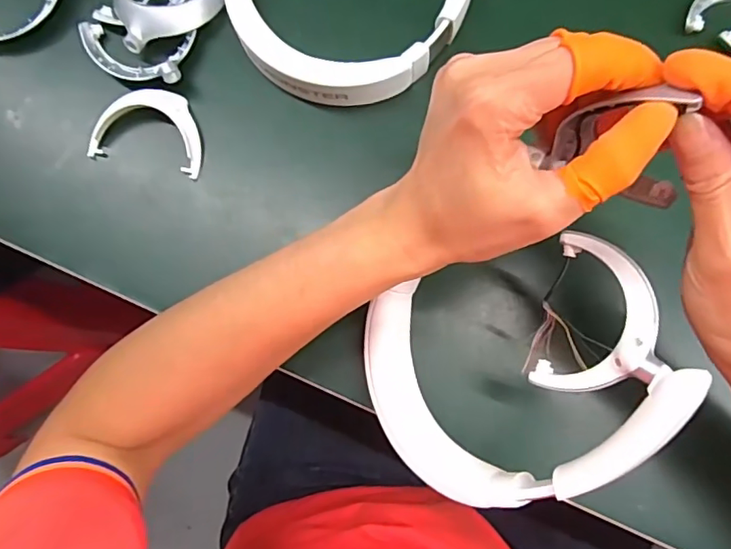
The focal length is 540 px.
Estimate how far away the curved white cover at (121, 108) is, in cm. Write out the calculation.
Edges: (91, 132), (203, 157)
Real span ≈ 7.1 cm
Span in pixels = sqrt((203 - 91)^2 + (157 - 132)^2) = 115 px
Depth = focal length * real span / span in pixels = 540 * 7.1 / 115 = 33.3 cm
